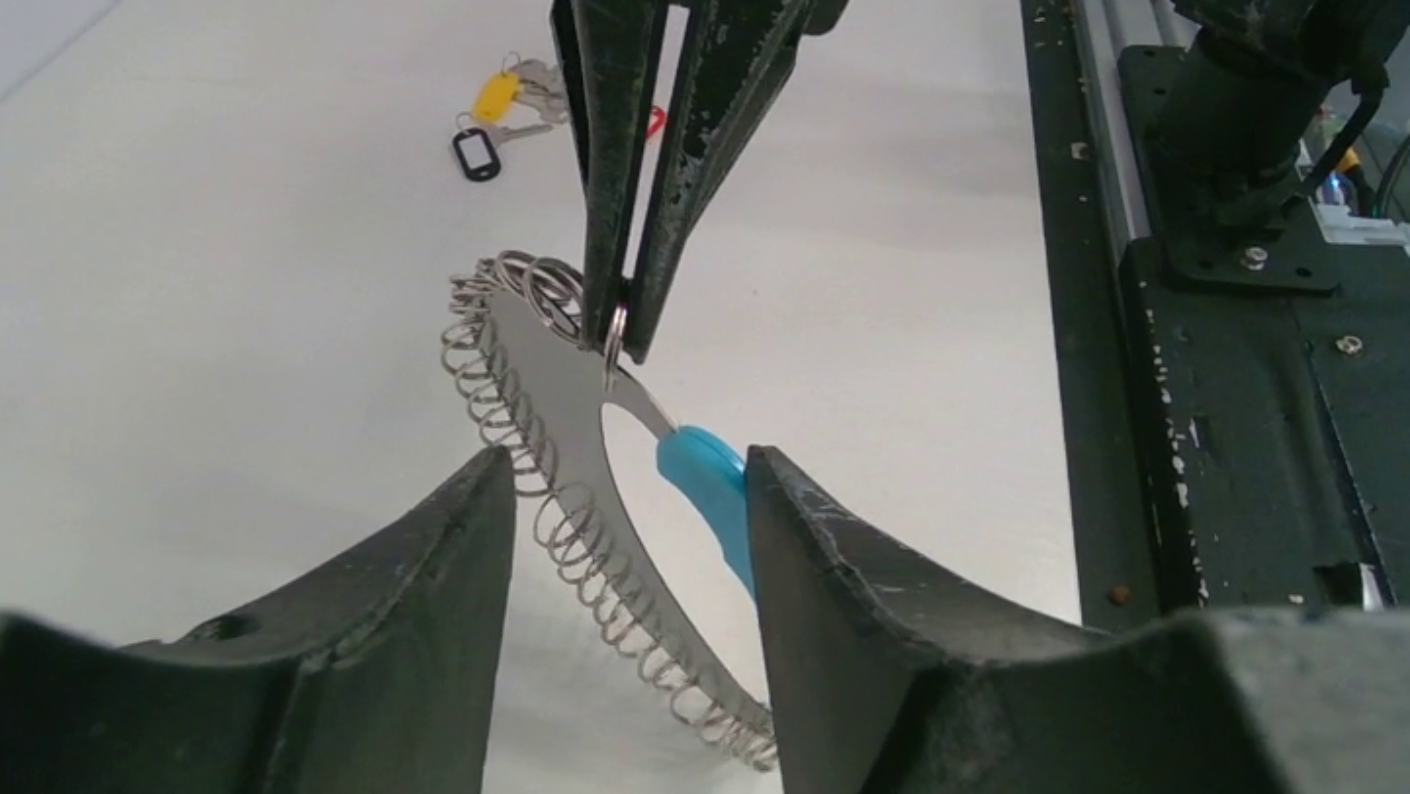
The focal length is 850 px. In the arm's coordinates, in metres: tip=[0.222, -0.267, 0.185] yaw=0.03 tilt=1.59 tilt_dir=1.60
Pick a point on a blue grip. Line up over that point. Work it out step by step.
Blue grip: pixel (699, 464)
Going straight down, the gripper lands at: (690, 756)
Offset right in the picture ≈ 0.012 m
Offset up in the picture ≈ 0.007 m
Picture right, in the arm's axes = (cos(yaw), sin(yaw)) = (cos(0.03), sin(0.03)) = (1.000, 0.030)
Picture up, in the arm's axes = (-sin(yaw), cos(yaw)) = (-0.030, 1.000)
Move = offset right × picture right + offset up × picture up = 0.012 × (1.000, 0.030) + 0.007 × (-0.030, 1.000) = (0.012, 0.007) m
Goal = tip + move = (0.222, -0.267) + (0.012, 0.007) = (0.234, -0.260) m
Distance to move = √(0.012² + 0.007²) = 0.014 m
Lined up to begin with (within 0.02 m)? 0.014 < 0.02, so yes
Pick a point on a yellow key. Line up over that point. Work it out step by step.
Yellow key: pixel (497, 92)
Going straight down, the gripper lands at: (690, 756)
Offset right in the picture ≈ -0.105 m
Offset up in the picture ≈ 0.405 m
Picture right, in the arm's axes = (cos(yaw), sin(yaw)) = (cos(0.03), sin(0.03)) = (1.000, 0.030)
Picture up, in the arm's axes = (-sin(yaw), cos(yaw)) = (-0.030, 1.000)
Move = offset right × picture right + offset up × picture up = -0.105 × (1.000, 0.030) + 0.405 × (-0.030, 1.000) = (-0.117, 0.402) m
Goal = tip + move = (0.222, -0.267) + (-0.117, 0.402) = (0.105, 0.135) m
Distance to move = √((-0.117)² + 0.402²) = 0.419 m
Lined up to begin with (within 0.02 m)? 0.419 ≥ 0.02, so no
